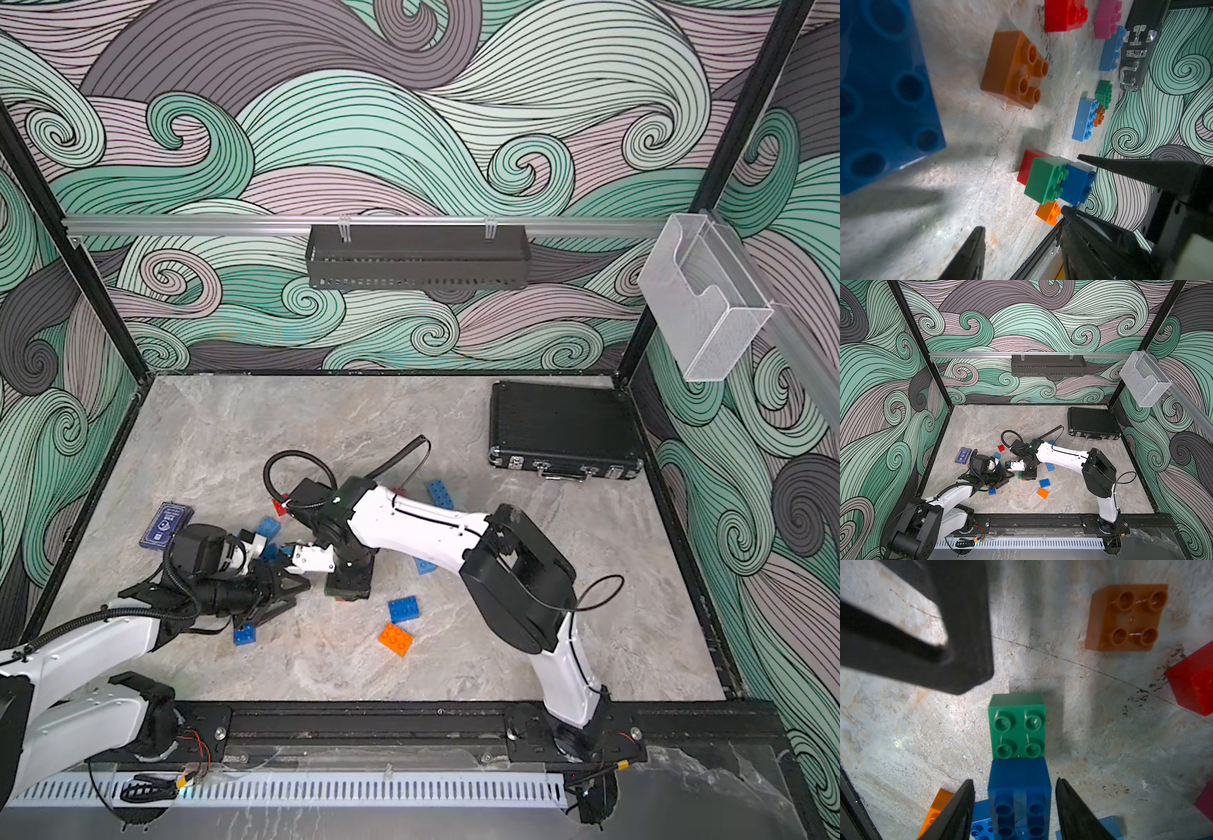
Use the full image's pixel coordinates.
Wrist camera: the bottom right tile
Homework: in the wrist camera image, how far above or below the gripper axis is the green square brick at (1016, 727)?
Answer: Up: 3.6 centimeters
What is the projected distance from the fingertips to the green square brick at (1016, 727) along the approach direction?
Answer: 0.8 centimeters
Quick sanity check: is the dark blue brick at (1020, 793) closer than 0.93 centimeters to the end effector tips?
Answer: No
Where is the green square brick at (1016, 727) left-right relative to the gripper fingers, and how far?
Answer: Right: 0.3 centimeters
